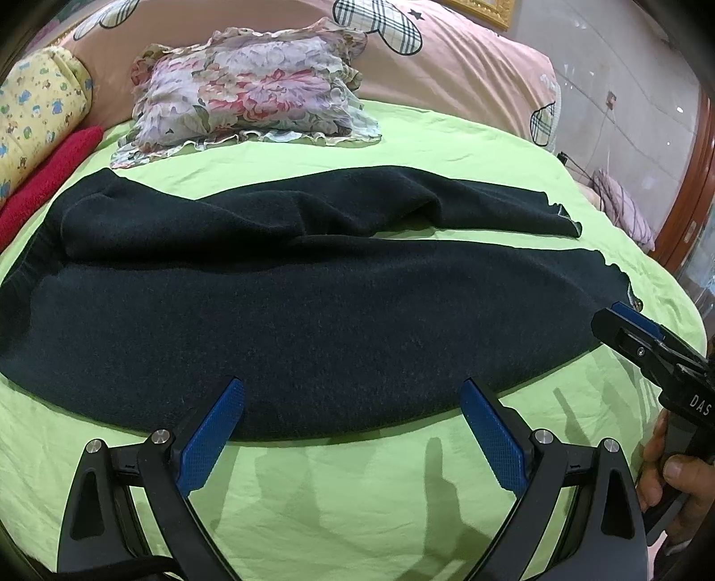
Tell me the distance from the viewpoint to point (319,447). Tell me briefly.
Close to 4.7 inches.
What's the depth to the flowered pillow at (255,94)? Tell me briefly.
Roughly 13.7 inches from the viewpoint.
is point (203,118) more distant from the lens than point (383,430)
yes
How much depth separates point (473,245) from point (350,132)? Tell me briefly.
9.1 inches, approximately.
